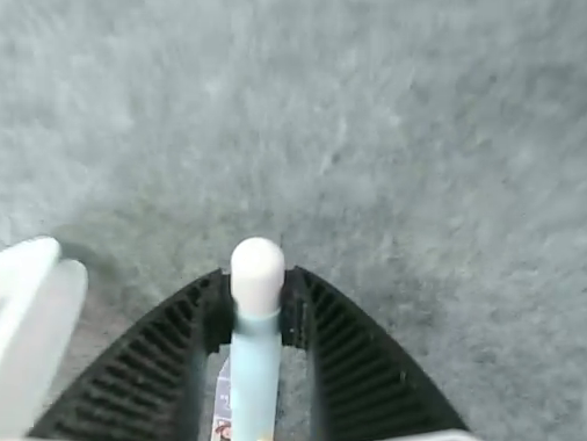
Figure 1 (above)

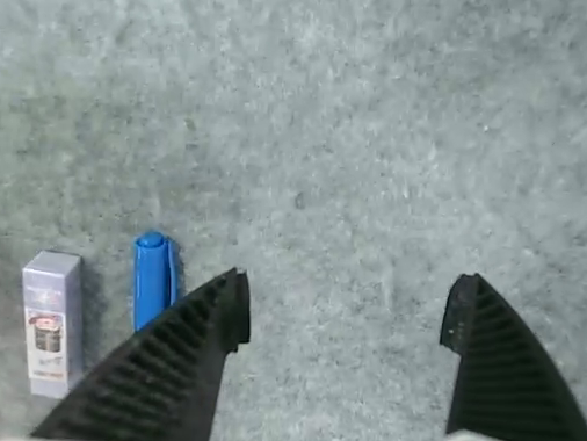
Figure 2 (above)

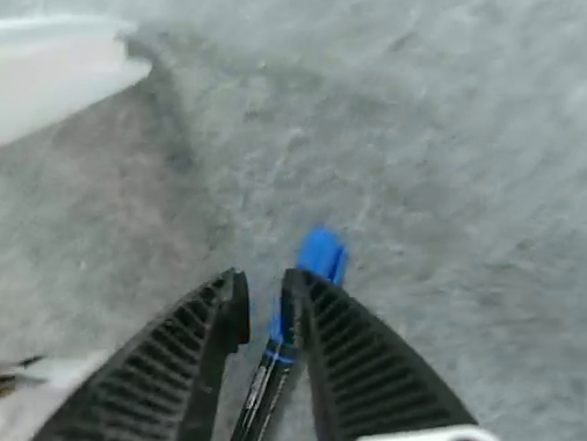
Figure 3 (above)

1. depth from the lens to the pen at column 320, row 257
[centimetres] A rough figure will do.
17 cm.
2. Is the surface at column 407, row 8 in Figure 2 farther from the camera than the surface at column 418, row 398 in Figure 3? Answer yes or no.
Yes.
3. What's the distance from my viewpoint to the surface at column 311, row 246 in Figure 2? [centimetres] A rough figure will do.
20 cm.
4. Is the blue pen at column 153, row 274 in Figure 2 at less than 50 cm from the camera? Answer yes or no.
Yes.
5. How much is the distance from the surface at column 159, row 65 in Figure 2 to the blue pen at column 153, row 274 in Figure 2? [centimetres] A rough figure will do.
7 cm.
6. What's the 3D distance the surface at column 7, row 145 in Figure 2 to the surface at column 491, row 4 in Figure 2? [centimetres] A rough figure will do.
17 cm.
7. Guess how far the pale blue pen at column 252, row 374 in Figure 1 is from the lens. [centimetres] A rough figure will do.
14 cm.
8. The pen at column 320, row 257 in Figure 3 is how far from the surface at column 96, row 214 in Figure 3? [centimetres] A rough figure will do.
8 cm.
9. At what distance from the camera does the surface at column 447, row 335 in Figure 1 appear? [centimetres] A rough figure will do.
19 cm.
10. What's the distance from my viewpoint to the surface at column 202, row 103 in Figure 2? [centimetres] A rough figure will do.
18 cm.
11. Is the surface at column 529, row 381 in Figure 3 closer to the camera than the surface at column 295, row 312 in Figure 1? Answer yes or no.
No.
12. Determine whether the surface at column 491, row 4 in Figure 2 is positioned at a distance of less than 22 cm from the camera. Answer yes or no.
Yes.
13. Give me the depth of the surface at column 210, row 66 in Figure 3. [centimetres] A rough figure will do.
18 cm.
